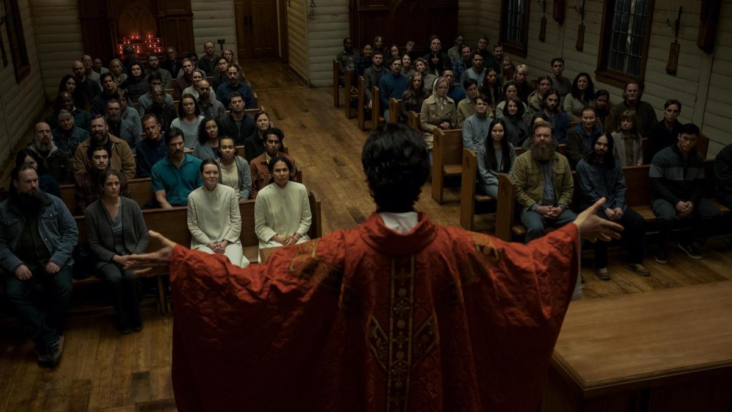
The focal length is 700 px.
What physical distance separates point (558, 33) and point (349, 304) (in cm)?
932

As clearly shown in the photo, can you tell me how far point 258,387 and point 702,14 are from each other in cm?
683

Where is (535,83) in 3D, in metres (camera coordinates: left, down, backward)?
(-2.26, -1.64, -9.30)

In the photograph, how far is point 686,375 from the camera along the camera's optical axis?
250 cm

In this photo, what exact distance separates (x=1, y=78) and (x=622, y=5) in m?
8.15

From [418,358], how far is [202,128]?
4.56 metres

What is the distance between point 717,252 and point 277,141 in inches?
153

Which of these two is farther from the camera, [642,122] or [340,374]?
[642,122]

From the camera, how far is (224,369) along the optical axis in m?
2.30

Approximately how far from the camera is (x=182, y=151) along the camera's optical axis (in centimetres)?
554

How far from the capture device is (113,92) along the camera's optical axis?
782 centimetres

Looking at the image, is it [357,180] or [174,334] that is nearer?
[174,334]

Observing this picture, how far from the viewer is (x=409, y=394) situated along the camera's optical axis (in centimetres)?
222

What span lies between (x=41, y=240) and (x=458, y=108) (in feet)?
15.5

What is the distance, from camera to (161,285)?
5.04 meters

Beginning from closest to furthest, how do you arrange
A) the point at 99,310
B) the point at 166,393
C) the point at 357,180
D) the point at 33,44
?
1. the point at 166,393
2. the point at 99,310
3. the point at 357,180
4. the point at 33,44

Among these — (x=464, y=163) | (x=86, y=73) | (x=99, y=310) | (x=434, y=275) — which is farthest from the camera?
(x=86, y=73)

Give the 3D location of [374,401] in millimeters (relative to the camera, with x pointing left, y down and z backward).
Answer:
(-28, 620, -2213)

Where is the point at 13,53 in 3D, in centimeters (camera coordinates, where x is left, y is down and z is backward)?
(517, -224, -1023)

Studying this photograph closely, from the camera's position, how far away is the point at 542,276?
236 cm

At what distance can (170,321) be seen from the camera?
5.03 meters

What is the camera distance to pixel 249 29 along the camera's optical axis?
16219 millimetres

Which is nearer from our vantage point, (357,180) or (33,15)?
(357,180)
